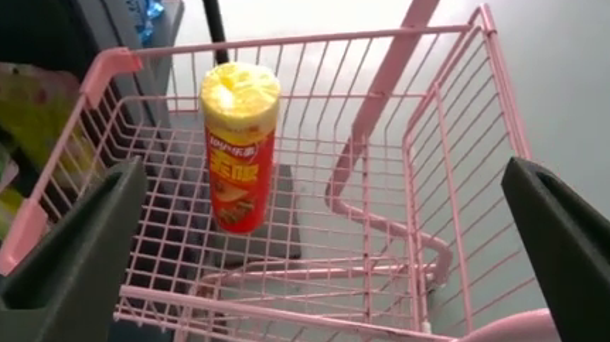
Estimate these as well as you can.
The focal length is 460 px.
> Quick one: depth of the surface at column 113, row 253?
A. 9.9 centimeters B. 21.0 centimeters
A
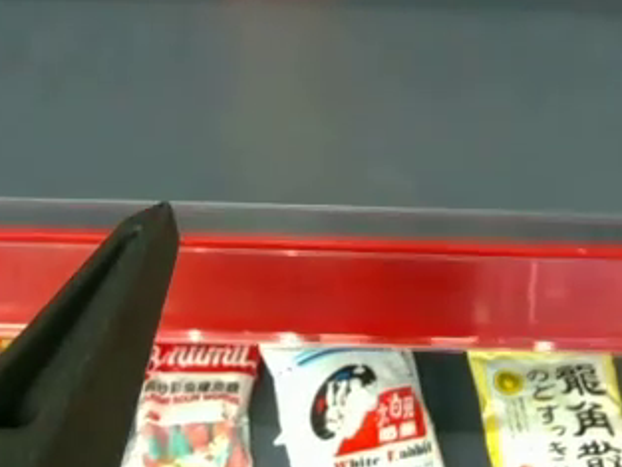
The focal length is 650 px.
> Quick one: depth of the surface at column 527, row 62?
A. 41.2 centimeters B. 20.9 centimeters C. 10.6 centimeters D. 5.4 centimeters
B
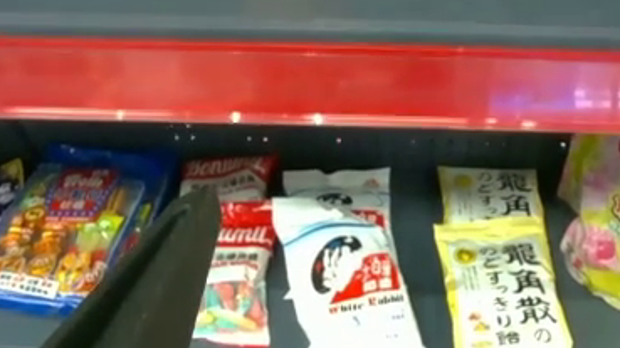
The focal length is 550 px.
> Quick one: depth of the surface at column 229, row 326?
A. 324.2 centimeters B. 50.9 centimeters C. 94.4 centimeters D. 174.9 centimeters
B
